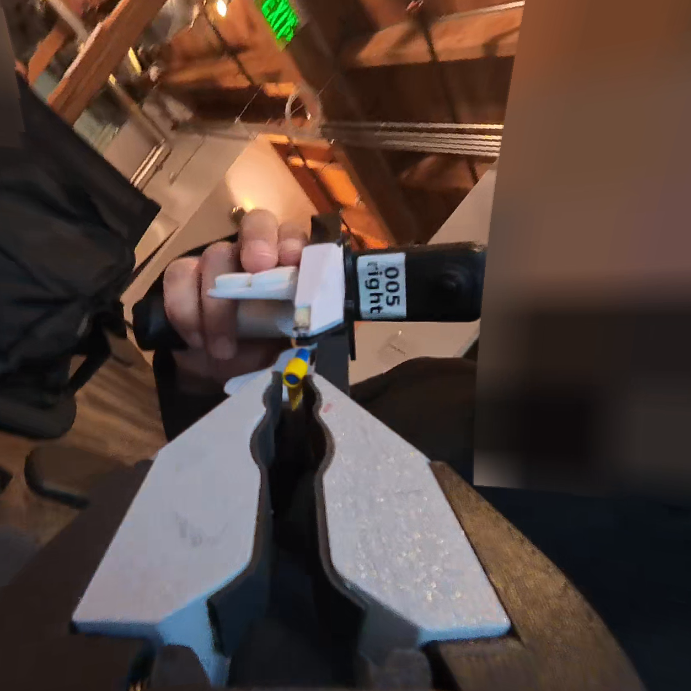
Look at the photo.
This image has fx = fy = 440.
From where the camera stands, is the point at 405,0 or the point at 467,562 closer?

The point at 467,562

In terms of distance to the camera, which is greater: the point at 386,33 or the point at 314,667?

The point at 386,33

Tell me the distance from the viewpoint to the point at 646,555.

About 22.7 cm

When you look at this photo, can you tell me which of the two, the point at 257,550 or the point at 471,150, is positioned farther away from the camera that took it?

The point at 471,150

In three-dimensional space, how far apart are the point at 386,33 and the point at 257,550?

About 457.1 cm

